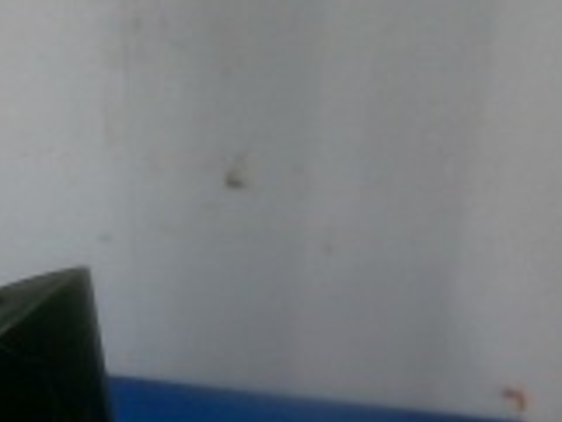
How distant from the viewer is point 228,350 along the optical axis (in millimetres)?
307

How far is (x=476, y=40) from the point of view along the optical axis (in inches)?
10.24

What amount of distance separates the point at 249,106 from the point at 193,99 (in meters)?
0.02

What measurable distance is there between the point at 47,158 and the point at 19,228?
0.103ft

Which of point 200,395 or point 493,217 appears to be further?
point 200,395

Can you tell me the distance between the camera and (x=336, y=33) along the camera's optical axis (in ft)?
0.89

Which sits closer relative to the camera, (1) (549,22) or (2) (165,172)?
(1) (549,22)

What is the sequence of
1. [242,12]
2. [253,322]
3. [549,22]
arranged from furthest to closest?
[253,322] > [242,12] > [549,22]

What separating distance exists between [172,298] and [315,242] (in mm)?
63

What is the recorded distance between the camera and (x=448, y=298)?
281 mm

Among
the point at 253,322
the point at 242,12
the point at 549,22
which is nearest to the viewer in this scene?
the point at 549,22

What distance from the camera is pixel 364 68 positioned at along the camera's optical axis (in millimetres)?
271

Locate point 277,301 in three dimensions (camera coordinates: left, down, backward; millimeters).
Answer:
(1, 35, -298)

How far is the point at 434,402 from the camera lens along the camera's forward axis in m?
0.29

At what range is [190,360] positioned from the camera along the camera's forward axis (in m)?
0.31

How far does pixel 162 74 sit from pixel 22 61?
0.05 meters

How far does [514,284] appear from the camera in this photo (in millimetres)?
274

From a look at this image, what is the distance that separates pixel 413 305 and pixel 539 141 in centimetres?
7.7

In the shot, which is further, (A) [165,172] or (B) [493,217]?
(A) [165,172]

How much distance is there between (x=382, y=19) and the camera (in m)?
0.27

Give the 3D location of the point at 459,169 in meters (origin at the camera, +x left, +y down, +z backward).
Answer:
(-0.065, -0.015, -0.270)

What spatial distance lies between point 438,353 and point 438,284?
0.03 metres

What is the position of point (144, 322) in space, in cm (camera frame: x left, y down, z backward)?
(5.3, 4.5, -31.3)
